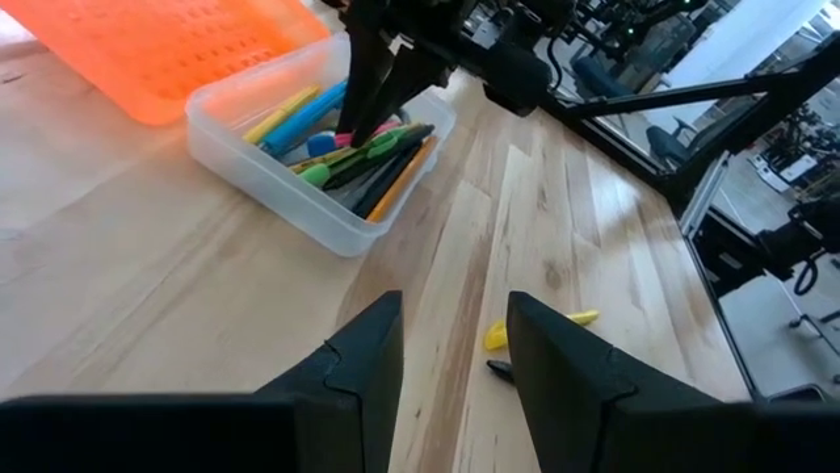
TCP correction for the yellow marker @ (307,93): left 3.9 inches and up 2.0 inches
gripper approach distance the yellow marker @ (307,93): 9.8 inches
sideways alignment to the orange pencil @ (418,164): left 0.6 inches
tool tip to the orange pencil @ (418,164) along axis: 9.6 inches
